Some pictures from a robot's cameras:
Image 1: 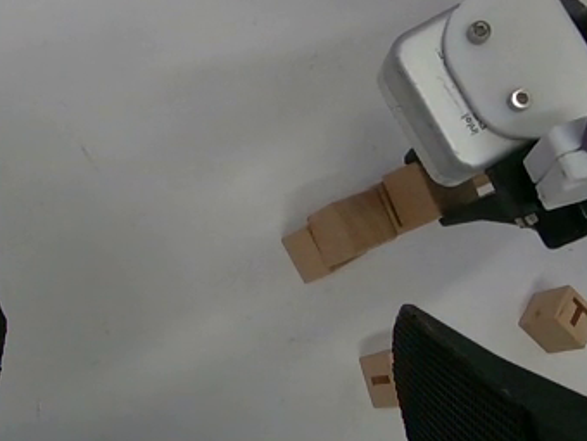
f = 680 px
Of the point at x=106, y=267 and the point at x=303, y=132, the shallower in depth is the point at x=106, y=267.
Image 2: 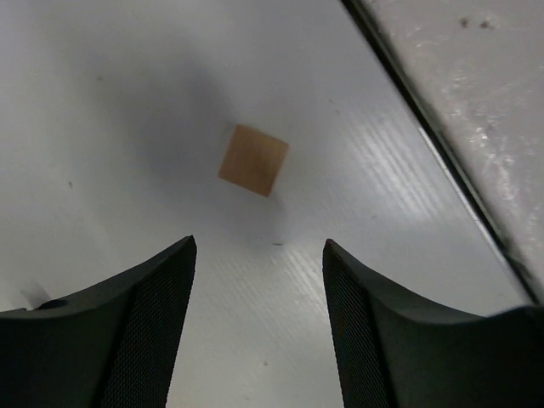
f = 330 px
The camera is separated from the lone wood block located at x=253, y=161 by 8.0 inches.
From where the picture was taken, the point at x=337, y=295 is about 4.5 inches away.
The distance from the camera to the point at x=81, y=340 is 2.5 inches.
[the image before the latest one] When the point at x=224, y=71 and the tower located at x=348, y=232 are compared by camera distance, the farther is the point at x=224, y=71.
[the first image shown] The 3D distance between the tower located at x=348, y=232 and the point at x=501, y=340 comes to 6.5 inches.
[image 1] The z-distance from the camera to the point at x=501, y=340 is 17.8 inches.
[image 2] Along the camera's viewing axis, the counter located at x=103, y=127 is 7.9 inches out.
